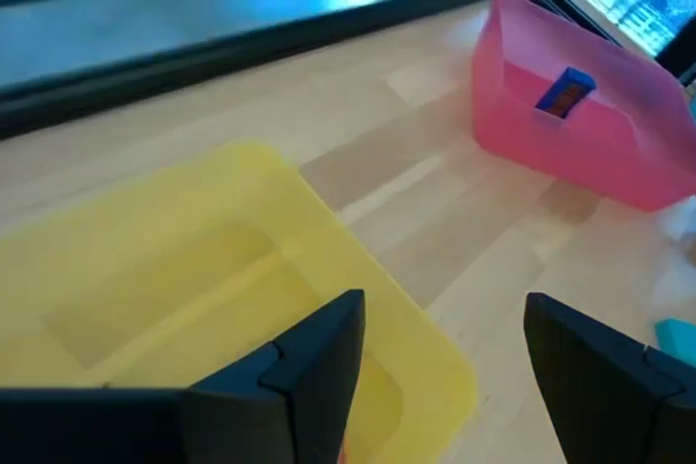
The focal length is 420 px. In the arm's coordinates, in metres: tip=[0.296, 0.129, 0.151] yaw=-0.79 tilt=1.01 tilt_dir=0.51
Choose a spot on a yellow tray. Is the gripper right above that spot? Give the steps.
Yellow tray: at (161, 277)
Where the gripper would land: (312, 420)
Error right in the picture ≈ -0.096 m
Error up in the picture ≈ 0.069 m
Picture right, in the arm's axes = (cos(yaw), sin(yaw)) = (cos(-0.79), sin(-0.79)) = (0.704, -0.710)
Picture up, in the arm's axes = (-sin(yaw), cos(yaw)) = (0.710, 0.704)
Move = error right * picture right + error up * picture up = -0.096 * (0.704, -0.710) + 0.069 * (0.710, 0.704) = (-0.019, 0.117) m
Target = tip + move = (0.296, 0.129) + (-0.019, 0.117) = (0.277, 0.246) m
Distance to move = sqrt((-0.019)^2 + 0.117^2) = 0.119 m
Lined up (within 0.02 m)? 0.119 >= 0.02, so no
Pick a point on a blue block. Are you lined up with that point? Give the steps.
Blue block: at (691, 342)
Where the gripper would land: (312, 420)
Error right in the picture ≈ 0.314 m
Error up in the picture ≈ 0.079 m
Picture right, in the arm's axes = (cos(yaw), sin(yaw)) = (cos(-0.79), sin(-0.79)) = (0.704, -0.710)
Picture up, in the arm's axes = (-sin(yaw), cos(yaw)) = (0.710, 0.704)
Move = error right * picture right + error up * picture up = 0.314 * (0.704, -0.710) + 0.079 * (0.710, 0.704) = (0.277, -0.167) m
Target = tip + move = (0.296, 0.129) + (0.277, -0.167) = (0.573, -0.038) m
Distance to move = sqrt(0.277^2 + (-0.167)^2) = 0.323 m
Lined up (within 0.02 m)? 0.323 >= 0.02, so no
